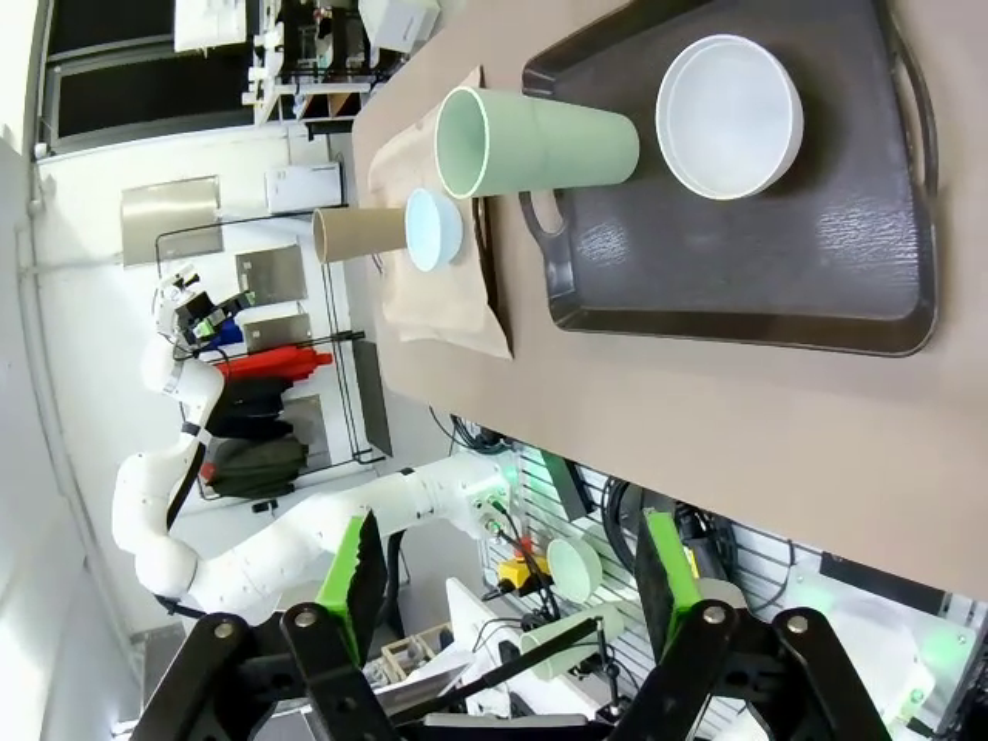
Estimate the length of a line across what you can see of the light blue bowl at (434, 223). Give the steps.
Actual span ~ 10.3 cm
Opposite edges: (433, 192), (433, 269)
Span in pixels = 269 - 192 = 77 px
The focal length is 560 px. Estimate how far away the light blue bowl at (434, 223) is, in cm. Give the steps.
Depth = focal length * actual span / span in pixels = 560 * 10.3 / 77 = 74.9 cm
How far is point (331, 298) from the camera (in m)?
4.351
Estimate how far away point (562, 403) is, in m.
0.649
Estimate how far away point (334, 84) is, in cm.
269.8
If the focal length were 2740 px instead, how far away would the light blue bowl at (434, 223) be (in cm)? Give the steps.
Depth = focal length * actual span / span in pixels = 2740 * 10.3 / 77 = 366.5 cm
